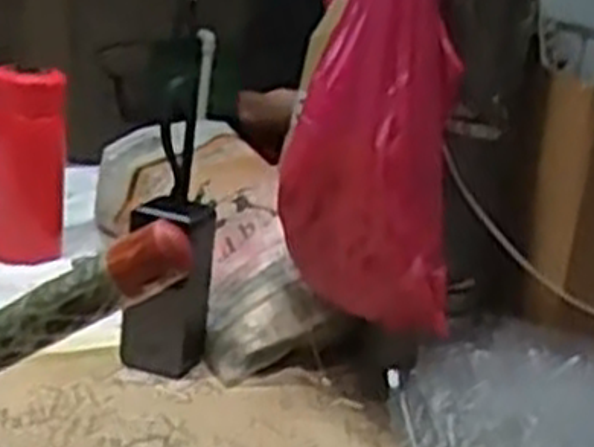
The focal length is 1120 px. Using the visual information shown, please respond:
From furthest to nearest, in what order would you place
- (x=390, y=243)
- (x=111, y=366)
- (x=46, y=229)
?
(x=46, y=229), (x=111, y=366), (x=390, y=243)

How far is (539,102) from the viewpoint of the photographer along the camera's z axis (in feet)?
2.65

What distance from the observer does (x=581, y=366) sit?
2.565ft

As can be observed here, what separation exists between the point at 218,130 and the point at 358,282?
37.3cm

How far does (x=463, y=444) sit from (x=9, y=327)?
0.36m

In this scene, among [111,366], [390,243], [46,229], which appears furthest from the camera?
[46,229]

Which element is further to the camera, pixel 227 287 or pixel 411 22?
pixel 227 287

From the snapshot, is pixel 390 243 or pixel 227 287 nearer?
pixel 390 243

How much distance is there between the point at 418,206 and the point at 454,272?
117mm

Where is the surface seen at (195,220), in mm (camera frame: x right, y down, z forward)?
(-75, -2, 837)

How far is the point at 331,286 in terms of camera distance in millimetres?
790

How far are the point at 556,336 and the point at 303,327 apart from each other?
19.4 cm

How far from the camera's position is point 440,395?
0.77 metres

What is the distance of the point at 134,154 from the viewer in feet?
3.46

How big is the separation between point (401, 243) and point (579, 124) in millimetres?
159

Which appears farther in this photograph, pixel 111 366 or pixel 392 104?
pixel 111 366

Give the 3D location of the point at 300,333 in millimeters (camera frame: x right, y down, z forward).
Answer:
(3, 86, 880)

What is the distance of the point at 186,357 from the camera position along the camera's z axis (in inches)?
33.70

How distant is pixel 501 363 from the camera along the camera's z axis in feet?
2.58

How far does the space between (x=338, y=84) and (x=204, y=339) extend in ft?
0.76

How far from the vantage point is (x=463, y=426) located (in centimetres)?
74.5

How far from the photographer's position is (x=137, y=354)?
85.3cm

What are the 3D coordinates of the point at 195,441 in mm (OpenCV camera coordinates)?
(-69, 148, 759)
